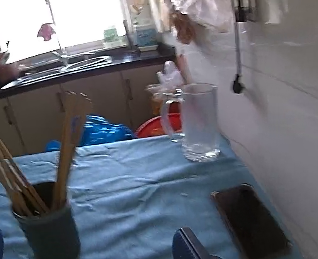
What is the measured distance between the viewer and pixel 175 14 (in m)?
0.99

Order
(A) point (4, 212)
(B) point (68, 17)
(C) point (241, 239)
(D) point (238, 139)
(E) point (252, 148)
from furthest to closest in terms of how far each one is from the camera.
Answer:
(B) point (68, 17) > (D) point (238, 139) > (E) point (252, 148) > (A) point (4, 212) > (C) point (241, 239)

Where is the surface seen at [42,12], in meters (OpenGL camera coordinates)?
(-0.879, 0.996, -1.789)

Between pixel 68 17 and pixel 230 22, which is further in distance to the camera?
pixel 68 17

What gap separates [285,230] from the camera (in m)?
0.33

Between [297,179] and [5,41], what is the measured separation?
87.19 inches

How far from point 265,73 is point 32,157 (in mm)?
648

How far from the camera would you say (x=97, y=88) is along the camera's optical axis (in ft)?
4.84

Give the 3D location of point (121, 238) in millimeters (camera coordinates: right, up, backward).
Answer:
(-51, -162, -355)

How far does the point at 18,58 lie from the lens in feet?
6.15

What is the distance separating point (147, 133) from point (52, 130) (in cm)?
79.4

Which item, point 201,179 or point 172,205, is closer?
point 172,205

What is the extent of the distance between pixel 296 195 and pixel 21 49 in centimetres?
214.2

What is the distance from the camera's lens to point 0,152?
0.953 feet

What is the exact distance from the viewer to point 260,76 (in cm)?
61.5

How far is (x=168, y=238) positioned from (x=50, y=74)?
142.4 centimetres

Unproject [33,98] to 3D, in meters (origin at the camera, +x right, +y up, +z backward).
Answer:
(-0.755, 0.205, -1.423)

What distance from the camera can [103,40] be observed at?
6.286 ft

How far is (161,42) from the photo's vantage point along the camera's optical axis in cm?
177.5

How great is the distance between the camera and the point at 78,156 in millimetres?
603

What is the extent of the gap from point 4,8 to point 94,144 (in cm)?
175.2

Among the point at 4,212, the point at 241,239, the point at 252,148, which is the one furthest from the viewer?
the point at 252,148

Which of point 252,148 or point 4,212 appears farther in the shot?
point 252,148
